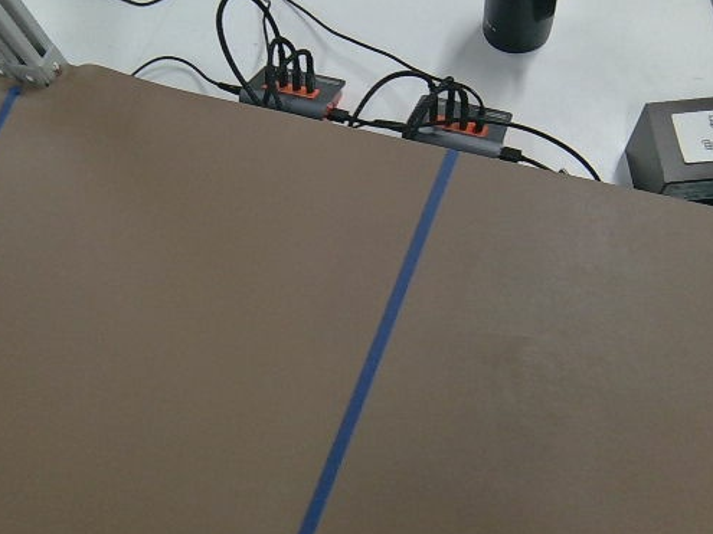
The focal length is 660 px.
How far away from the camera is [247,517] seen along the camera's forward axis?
1.423 ft

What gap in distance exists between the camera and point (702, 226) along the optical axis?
0.480m

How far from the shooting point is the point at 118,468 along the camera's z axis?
457 mm

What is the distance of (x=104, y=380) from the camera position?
484 mm

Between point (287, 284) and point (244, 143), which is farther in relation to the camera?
point (244, 143)

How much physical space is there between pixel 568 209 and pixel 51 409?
0.407 m

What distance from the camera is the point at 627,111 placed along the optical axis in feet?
2.113

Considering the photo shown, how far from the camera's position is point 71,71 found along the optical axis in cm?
60.7

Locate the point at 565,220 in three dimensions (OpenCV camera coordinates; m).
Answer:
(0.155, -0.034, 0.494)

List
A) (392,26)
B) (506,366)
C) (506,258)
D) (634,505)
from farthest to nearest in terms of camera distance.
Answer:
(392,26) → (506,258) → (506,366) → (634,505)

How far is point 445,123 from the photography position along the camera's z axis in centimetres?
61.9

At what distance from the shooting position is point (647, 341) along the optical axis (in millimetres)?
451

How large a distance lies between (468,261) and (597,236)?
0.094 m

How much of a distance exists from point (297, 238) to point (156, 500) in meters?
0.212

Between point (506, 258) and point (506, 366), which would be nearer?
point (506, 366)

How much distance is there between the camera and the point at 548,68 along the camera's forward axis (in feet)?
2.218

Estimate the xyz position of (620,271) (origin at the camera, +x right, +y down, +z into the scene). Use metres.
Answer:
(0.187, 0.003, 0.473)

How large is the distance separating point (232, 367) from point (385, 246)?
0.144 metres

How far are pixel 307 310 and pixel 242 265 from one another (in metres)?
0.065

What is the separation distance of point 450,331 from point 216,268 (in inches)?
7.25

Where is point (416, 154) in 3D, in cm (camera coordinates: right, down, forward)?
(4.8, -9.0, 53.2)

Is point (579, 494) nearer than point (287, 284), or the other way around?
point (579, 494)

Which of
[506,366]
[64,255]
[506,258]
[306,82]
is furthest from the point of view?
[306,82]
